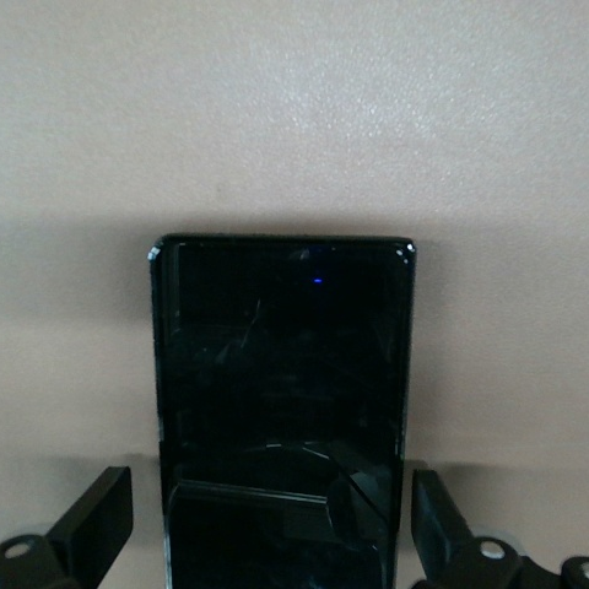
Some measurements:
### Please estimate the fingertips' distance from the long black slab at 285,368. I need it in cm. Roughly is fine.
6 cm

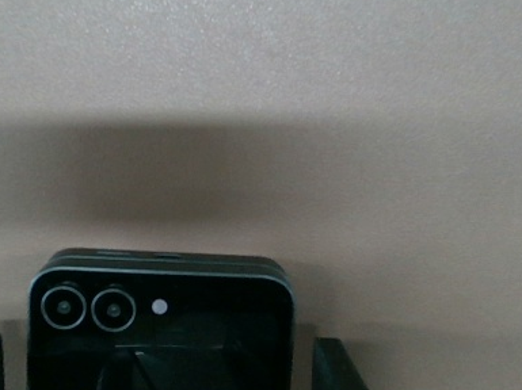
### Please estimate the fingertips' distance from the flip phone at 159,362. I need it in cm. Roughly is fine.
3 cm

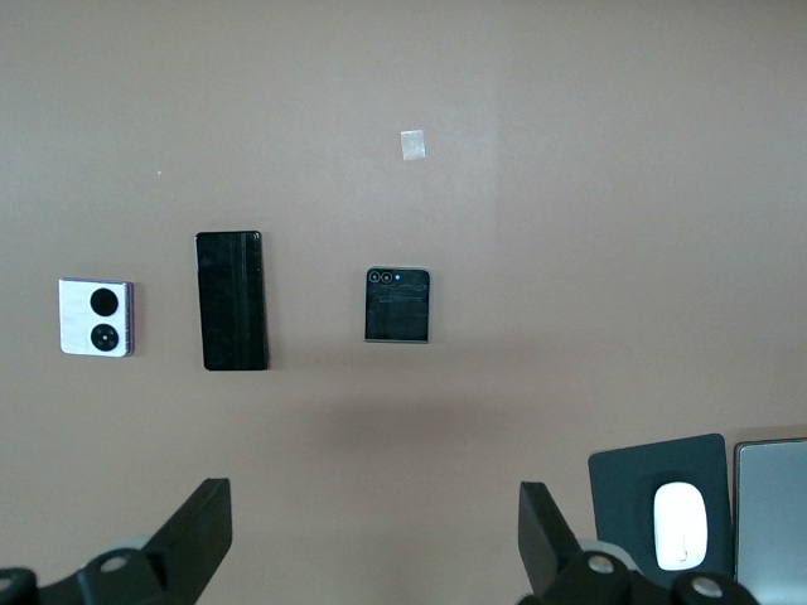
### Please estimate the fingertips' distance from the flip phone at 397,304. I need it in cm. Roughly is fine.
39 cm

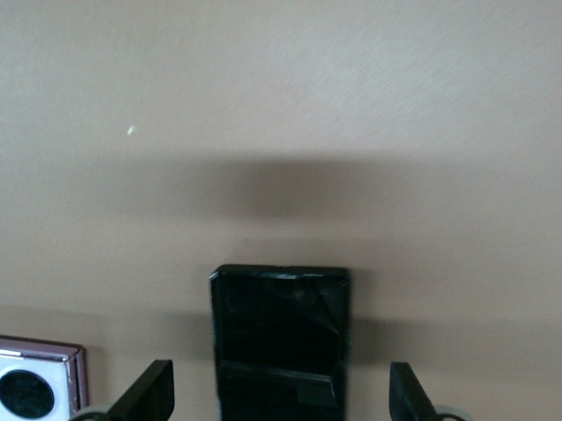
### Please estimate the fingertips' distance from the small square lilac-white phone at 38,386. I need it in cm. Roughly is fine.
14 cm

